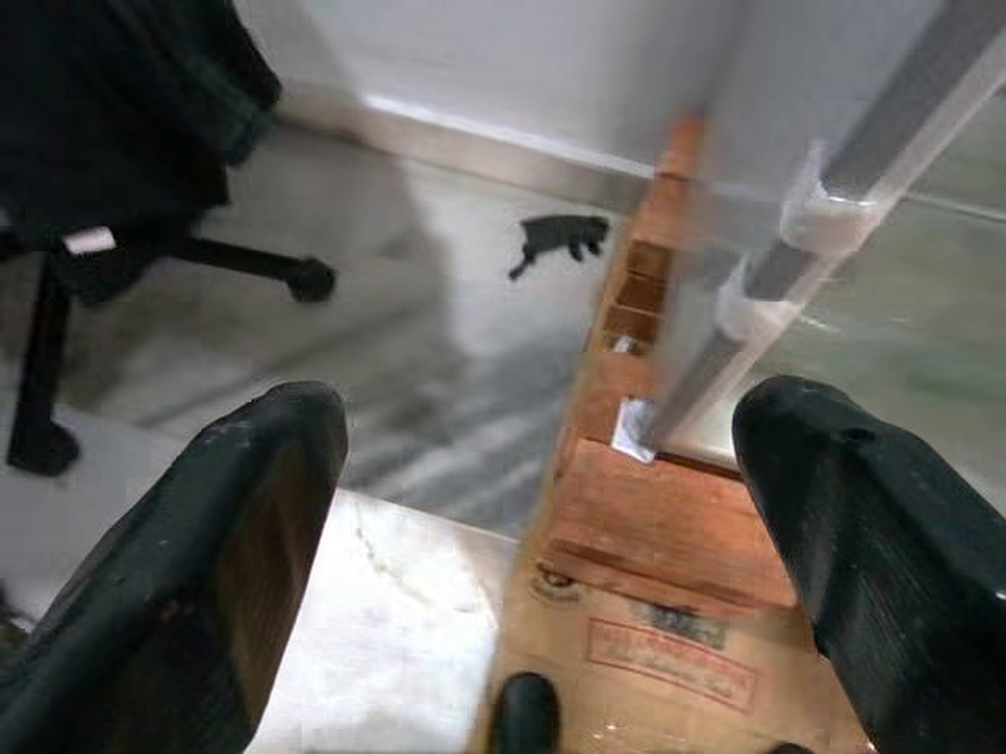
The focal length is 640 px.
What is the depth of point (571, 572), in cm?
65.2
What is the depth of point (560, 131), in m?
0.826
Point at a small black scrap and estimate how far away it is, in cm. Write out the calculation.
Pixel: (554, 231)
Endpoints: (522, 249), (608, 225)
Apparent size = √((608 - 522)² + (249 - 225)²) = 89 px
True size ≈ 12.5 cm
Distance from the camera = focal length · true size / apparent size = 640 · 12.5 / 89 = 89.9 cm
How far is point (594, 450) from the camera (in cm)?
54.2
